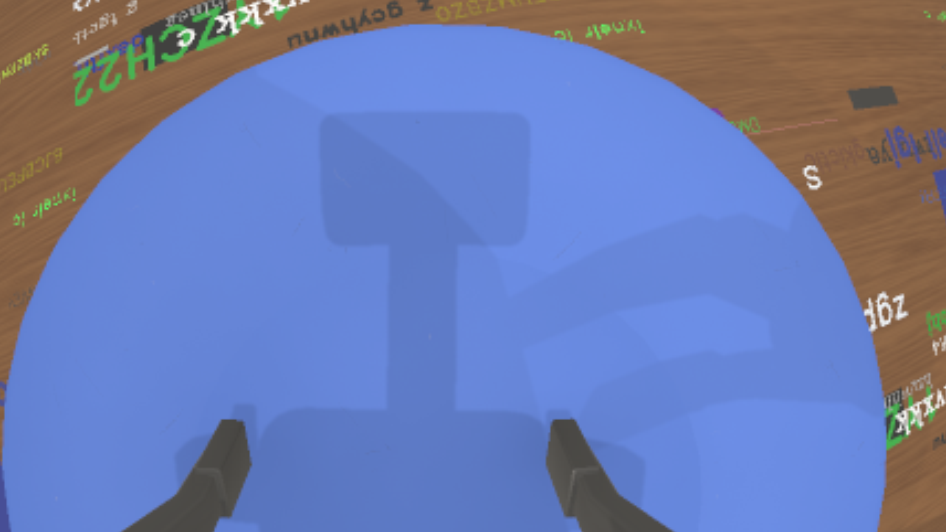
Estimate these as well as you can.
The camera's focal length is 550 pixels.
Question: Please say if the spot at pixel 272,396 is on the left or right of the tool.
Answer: left

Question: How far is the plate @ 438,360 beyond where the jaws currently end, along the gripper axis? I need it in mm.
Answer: 13mm

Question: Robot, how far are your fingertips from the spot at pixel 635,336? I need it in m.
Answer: 0.066m

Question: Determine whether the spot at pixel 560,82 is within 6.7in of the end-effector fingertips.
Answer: yes

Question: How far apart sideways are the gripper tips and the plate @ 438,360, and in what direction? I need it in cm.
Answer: right: 1.0cm

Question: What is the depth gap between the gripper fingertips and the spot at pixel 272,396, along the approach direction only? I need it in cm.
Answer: 1.2cm

